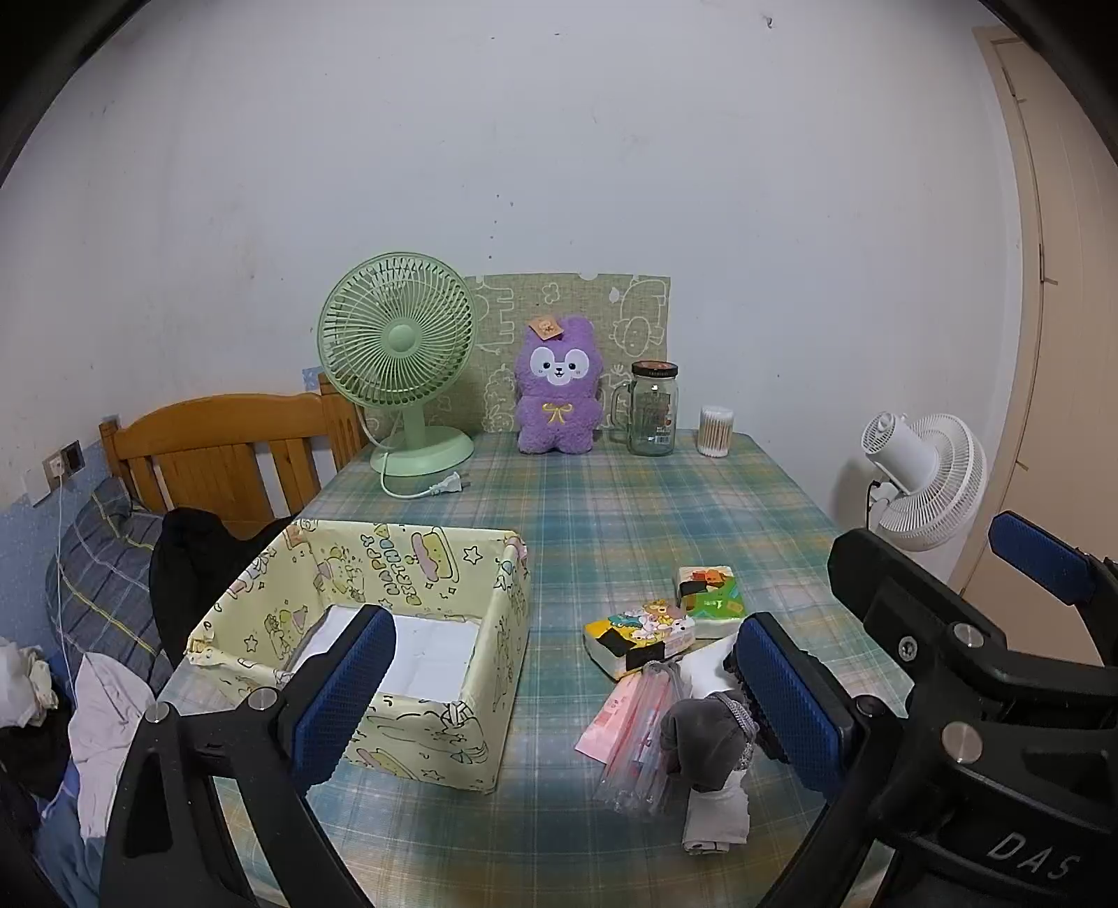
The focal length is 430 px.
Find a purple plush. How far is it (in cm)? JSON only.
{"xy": [559, 394], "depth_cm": 64.2}
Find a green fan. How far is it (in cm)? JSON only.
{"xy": [402, 364], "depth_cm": 50.6}
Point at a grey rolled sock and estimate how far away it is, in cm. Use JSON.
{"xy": [706, 740], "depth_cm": 19.3}
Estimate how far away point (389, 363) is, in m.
0.497
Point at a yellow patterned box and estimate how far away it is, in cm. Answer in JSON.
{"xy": [437, 658], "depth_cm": 29.9}
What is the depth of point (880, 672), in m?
0.263
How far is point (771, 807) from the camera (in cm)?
18.6
